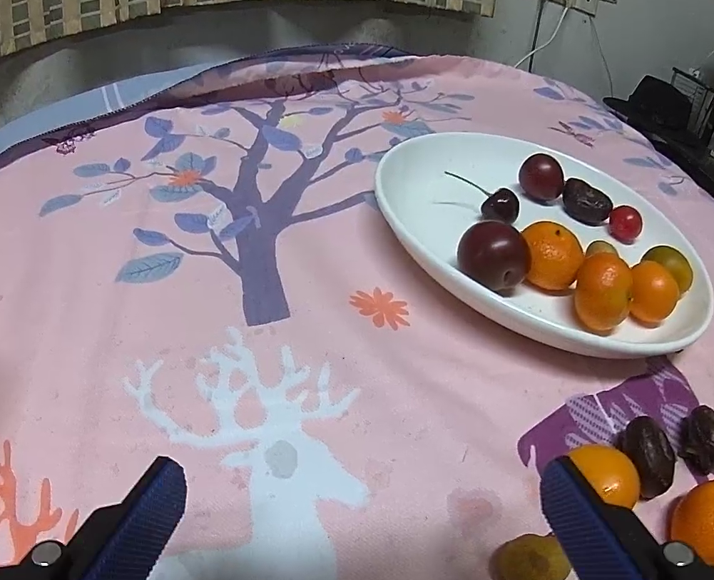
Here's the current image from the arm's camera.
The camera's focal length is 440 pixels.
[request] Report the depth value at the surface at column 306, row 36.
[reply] 950 mm.
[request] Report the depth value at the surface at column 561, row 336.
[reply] 189 mm.
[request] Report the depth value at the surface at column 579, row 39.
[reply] 1048 mm.
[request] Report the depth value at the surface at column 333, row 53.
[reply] 499 mm.
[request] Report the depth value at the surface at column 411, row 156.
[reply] 328 mm.
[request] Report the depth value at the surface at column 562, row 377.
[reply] 209 mm.
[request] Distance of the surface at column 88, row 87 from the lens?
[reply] 860 mm.
